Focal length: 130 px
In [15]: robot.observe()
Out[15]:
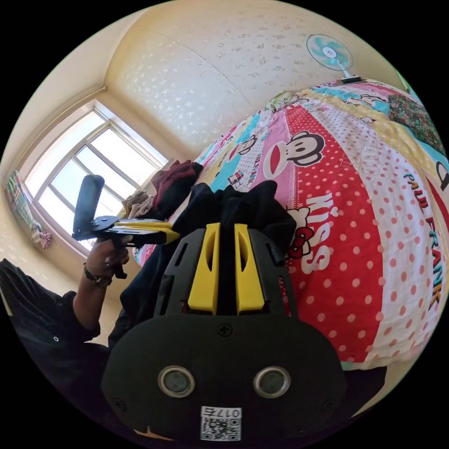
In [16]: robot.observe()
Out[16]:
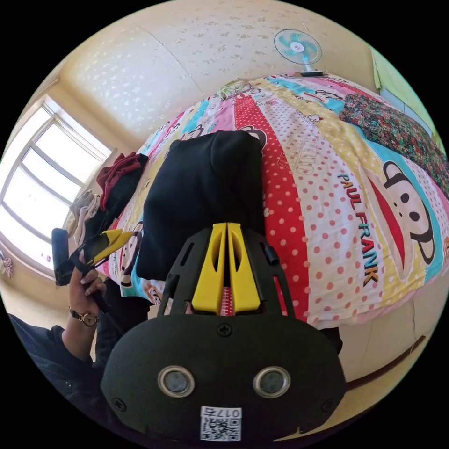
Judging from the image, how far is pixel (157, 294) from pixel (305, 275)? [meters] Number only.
0.24
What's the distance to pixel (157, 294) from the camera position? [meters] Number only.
0.21
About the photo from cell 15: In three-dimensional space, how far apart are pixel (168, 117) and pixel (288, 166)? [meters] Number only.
1.83
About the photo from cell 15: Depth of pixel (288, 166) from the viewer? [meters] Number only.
0.22
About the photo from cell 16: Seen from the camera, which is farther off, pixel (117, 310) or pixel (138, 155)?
pixel (138, 155)
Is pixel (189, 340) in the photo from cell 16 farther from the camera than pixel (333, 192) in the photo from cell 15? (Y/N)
N.
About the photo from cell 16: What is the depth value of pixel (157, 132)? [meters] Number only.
1.08
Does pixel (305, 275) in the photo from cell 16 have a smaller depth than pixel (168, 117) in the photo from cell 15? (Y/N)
Y.
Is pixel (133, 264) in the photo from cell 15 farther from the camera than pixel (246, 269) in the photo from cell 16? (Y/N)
Y.
